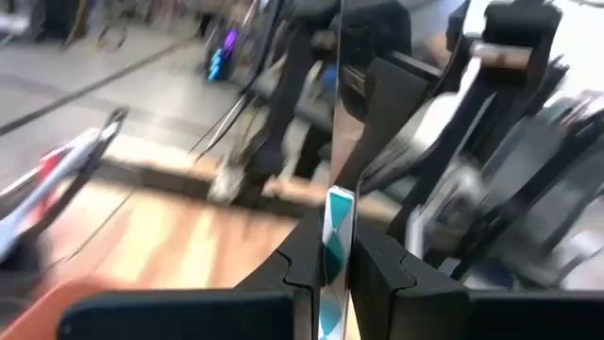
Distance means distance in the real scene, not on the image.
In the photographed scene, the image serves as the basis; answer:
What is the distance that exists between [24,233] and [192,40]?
503.6 centimetres

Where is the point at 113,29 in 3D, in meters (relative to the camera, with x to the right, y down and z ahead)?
(-2.599, -1.947, 4.112)

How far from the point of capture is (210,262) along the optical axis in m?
0.516

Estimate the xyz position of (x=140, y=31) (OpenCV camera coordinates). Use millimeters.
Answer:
(-2517, -2159, 4628)

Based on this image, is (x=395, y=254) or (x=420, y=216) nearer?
(x=395, y=254)

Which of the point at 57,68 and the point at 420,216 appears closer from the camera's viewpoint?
the point at 420,216

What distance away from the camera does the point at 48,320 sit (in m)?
0.316

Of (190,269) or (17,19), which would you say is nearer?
(190,269)

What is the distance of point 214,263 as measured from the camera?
516 mm

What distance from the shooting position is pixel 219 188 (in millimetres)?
664

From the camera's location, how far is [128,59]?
357.1 cm

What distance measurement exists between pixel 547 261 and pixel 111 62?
4.130 metres

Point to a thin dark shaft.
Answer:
(339, 85)

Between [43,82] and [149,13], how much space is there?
252.2 cm

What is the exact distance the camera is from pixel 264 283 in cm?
6.0

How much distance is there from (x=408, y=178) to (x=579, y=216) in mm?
1309

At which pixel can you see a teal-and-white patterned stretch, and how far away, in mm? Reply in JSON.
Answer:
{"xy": [337, 222], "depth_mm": 85}

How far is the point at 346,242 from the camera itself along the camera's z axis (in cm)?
8.6

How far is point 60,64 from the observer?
291.2 cm
